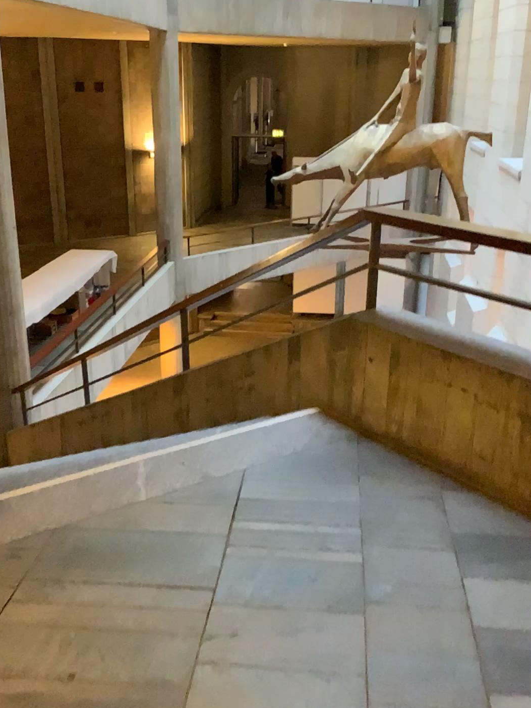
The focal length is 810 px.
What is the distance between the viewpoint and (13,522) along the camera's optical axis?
2797 mm

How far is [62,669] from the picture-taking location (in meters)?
2.11

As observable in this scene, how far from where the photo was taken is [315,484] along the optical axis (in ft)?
10.1

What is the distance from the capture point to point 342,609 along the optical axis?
2.35 metres

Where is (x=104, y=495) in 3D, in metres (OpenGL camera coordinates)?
(-0.60, -0.53, -2.99)

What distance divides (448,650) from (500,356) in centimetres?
120

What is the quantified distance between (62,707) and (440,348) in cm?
193

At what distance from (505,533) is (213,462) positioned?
1.15 metres

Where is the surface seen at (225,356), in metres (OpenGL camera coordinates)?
(-0.23, -0.01, -4.68)

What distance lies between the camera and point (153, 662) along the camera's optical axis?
2.13 metres

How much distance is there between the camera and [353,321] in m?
3.61

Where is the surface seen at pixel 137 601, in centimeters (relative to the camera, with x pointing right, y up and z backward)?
(-38, -73, -238)

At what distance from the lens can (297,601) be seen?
2.38 metres

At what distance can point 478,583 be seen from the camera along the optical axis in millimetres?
2472

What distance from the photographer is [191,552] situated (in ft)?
8.63
